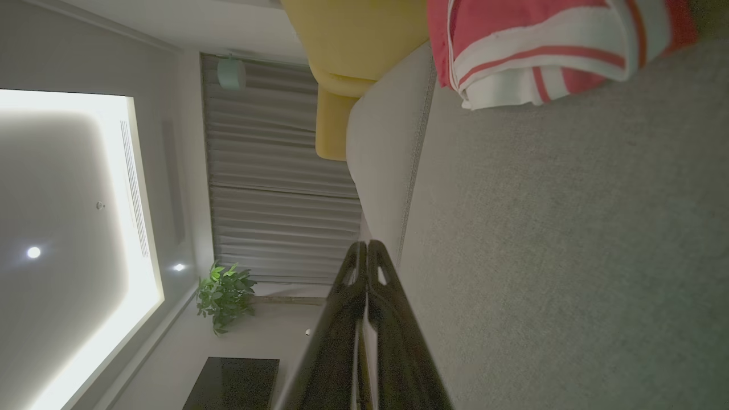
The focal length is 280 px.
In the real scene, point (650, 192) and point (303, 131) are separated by 12.2 feet, point to point.
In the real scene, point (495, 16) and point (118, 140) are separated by 11.1 feet, point to point.
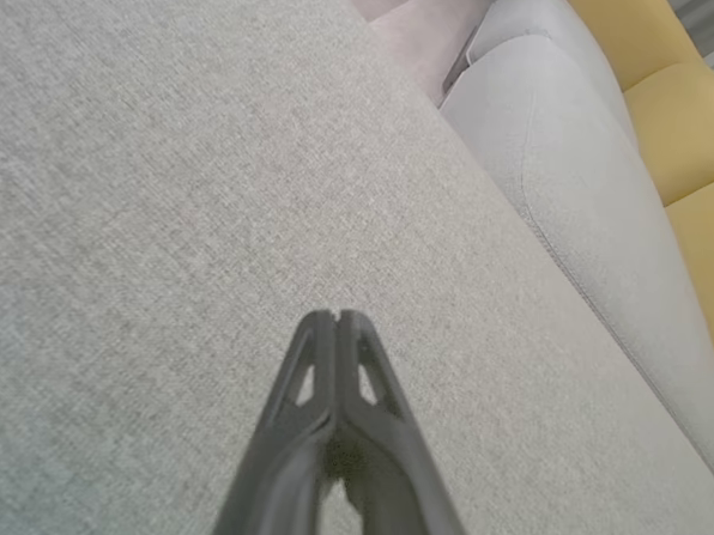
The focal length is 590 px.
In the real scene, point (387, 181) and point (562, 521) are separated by 0.5 feet, point to point.
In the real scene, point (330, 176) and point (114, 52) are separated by 0.3 feet, point to point.
